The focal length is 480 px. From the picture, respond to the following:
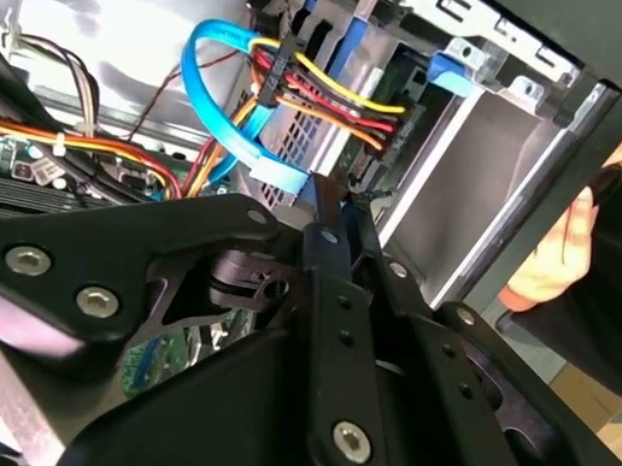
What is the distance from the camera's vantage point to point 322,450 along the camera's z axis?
0.197 ft

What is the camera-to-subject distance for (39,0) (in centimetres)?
24.3

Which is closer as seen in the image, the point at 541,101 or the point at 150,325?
the point at 150,325

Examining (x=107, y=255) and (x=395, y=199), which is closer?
(x=107, y=255)

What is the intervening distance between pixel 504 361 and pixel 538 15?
10.9 cm

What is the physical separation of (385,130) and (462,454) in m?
0.123

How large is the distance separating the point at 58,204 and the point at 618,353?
63.3 centimetres

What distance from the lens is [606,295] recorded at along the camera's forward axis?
0.589 meters

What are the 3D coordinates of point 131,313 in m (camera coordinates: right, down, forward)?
(-0.027, 0.012, 0.070)

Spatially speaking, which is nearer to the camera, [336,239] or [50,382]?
[50,382]

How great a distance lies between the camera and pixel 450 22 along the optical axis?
14.6 cm

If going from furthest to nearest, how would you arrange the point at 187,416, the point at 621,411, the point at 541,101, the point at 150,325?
the point at 621,411 > the point at 541,101 > the point at 150,325 > the point at 187,416

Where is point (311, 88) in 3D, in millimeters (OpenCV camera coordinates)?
(0, -48, 160)

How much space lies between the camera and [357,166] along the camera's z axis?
0.188m

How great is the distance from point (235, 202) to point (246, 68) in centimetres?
19.9

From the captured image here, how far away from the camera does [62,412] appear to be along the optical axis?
2.50 inches

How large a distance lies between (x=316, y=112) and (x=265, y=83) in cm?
1.9

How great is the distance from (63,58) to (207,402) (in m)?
0.217

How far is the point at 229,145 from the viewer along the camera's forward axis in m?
0.150

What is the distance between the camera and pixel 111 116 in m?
0.290

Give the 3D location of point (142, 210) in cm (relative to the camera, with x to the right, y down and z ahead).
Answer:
(-3.3, -0.5, 9.4)

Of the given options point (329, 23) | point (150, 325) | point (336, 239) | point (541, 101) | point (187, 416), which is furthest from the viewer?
point (329, 23)

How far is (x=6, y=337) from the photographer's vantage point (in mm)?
65
